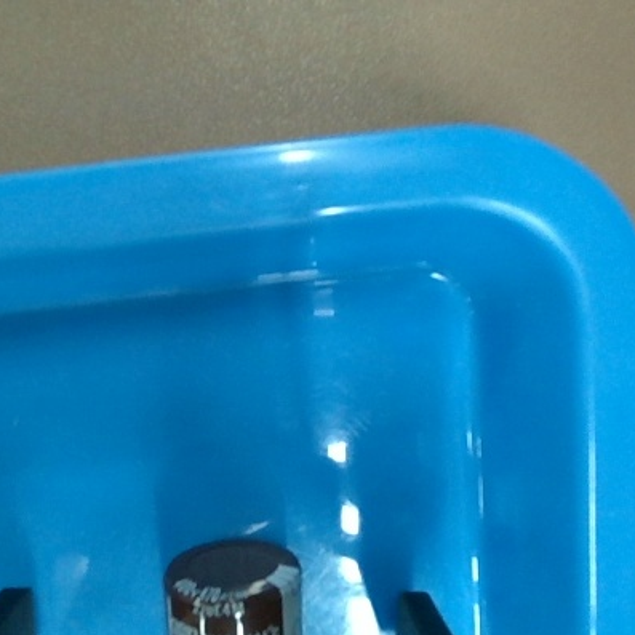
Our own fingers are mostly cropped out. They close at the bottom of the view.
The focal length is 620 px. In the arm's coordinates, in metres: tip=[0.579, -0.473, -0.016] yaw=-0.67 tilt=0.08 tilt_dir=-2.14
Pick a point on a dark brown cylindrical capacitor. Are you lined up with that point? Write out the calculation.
Dark brown cylindrical capacitor: at (234, 591)
Going straight down, the gripper lands at: (215, 625)
Error right in the picture ≈ 0.007 m
Error up in the picture ≈ 0.028 m
Picture right, in the arm's axes = (cos(yaw), sin(yaw)) = (cos(-0.67), sin(-0.67)) = (0.784, -0.621)
Picture up, in the arm's axes = (-sin(yaw), cos(yaw)) = (0.621, 0.784)
Move = error right × picture right + error up × picture up = 0.007 × (0.784, -0.621) + 0.028 × (0.621, 0.784) = (0.023, 0.018) m
Target = tip + move = (0.579, -0.473) + (0.023, 0.018) = (0.602, -0.455) m
Length of the move = √(0.023² + 0.018²) = 0.029 m
Lined up (within 0.02 m)? 0.029 ≥ 0.02, so no
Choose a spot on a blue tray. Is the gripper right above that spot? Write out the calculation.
Blue tray: at (362, 351)
Going straight down, the gripper lands at: (215, 625)
Error right in the picture ≈ 0.036 m
Error up in the picture ≈ 0.073 m
Picture right, in the arm's axes = (cos(yaw), sin(yaw)) = (cos(-0.67), sin(-0.67)) = (0.784, -0.621)
Picture up, in the arm's axes = (-sin(yaw), cos(yaw)) = (0.621, 0.784)
Move = error right × picture right + error up × picture up = 0.036 × (0.784, -0.621) + 0.073 × (0.621, 0.784) = (0.074, 0.035) m
Target = tip + move = (0.579, -0.473) + (0.074, 0.035) = (0.653, -0.438) m
Length of the move = √(0.074² + 0.035²) = 0.082 m
Lined up (within 0.02 m)? 0.082 ≥ 0.02, so no
